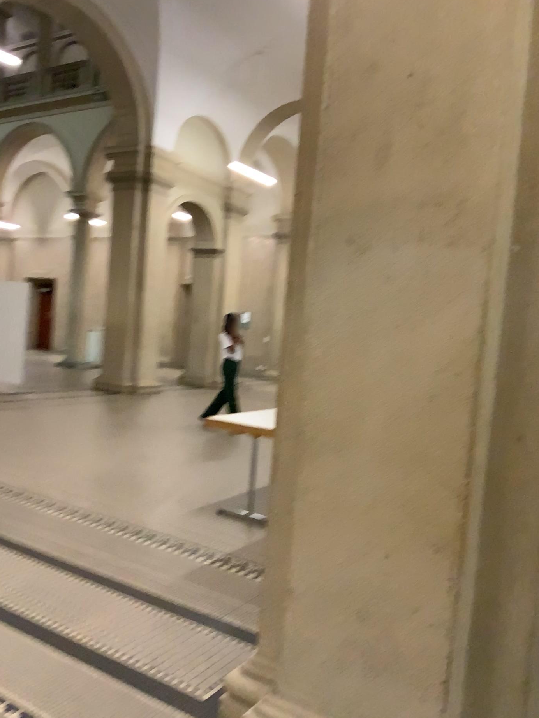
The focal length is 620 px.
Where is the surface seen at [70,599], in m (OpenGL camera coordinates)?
(-1.02, -1.23, -3.19)

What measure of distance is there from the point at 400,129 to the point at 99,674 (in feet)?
7.66

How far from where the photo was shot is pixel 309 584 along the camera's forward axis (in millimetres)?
1947

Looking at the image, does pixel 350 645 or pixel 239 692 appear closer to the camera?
pixel 350 645

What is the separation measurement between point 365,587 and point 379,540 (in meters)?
0.15

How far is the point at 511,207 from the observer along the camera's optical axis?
5.87ft

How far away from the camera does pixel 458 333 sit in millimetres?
1723

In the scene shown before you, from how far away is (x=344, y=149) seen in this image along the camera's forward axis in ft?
6.22

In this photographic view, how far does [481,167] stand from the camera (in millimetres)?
1690

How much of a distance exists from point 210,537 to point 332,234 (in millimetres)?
2884

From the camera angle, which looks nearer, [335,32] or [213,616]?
[335,32]

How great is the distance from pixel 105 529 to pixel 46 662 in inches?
67.5

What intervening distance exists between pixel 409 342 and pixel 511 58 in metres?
0.80

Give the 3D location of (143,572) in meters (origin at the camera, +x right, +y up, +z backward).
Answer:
(-0.73, -1.24, -3.60)

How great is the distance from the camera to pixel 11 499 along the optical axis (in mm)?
4678

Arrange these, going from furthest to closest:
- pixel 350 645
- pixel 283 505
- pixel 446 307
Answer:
pixel 283 505
pixel 350 645
pixel 446 307

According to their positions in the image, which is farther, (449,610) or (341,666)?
(341,666)

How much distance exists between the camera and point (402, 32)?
180cm

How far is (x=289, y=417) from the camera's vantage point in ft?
6.63

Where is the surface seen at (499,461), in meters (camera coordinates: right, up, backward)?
(0.68, -0.30, -1.84)

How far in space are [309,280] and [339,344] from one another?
0.76 feet

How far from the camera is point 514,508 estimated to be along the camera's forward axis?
1.81 metres

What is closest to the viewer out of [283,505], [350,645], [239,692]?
[350,645]
